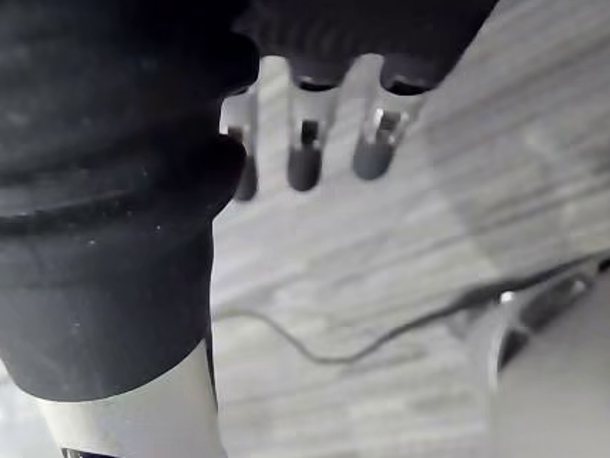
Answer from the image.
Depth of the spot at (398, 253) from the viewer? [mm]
About 638 mm.
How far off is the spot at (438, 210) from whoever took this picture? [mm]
Looks like 619 mm.
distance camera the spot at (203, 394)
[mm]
79 mm.
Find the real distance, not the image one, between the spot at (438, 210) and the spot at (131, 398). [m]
Roughly 0.595 m in a straight line.
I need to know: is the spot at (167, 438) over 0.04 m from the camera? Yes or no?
Yes
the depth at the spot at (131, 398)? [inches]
2.6 in from the camera.
